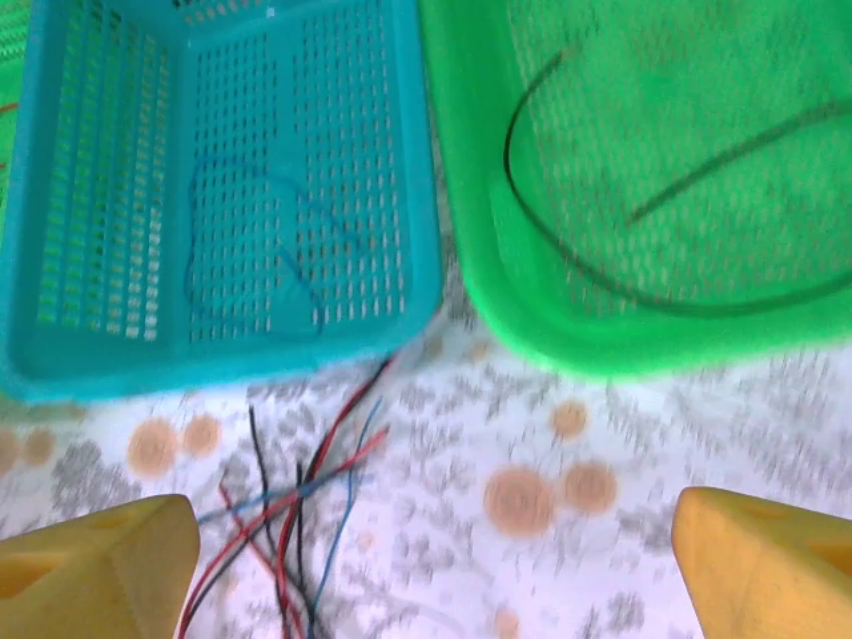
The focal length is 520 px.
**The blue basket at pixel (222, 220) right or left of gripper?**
Left

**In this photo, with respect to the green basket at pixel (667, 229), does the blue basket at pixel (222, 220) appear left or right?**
Left

